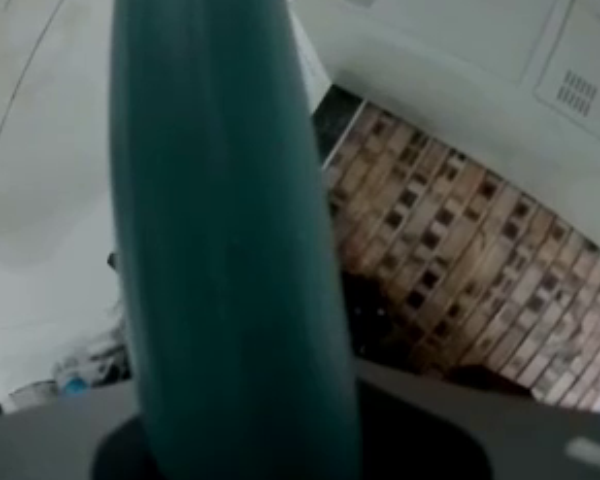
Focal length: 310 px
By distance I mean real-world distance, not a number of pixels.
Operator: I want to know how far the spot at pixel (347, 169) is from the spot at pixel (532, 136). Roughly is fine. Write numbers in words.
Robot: five hundred twenty-six millimetres
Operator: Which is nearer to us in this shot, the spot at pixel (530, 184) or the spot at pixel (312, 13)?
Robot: the spot at pixel (312, 13)
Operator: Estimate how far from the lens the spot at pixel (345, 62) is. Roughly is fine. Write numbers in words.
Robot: seven hundred two millimetres
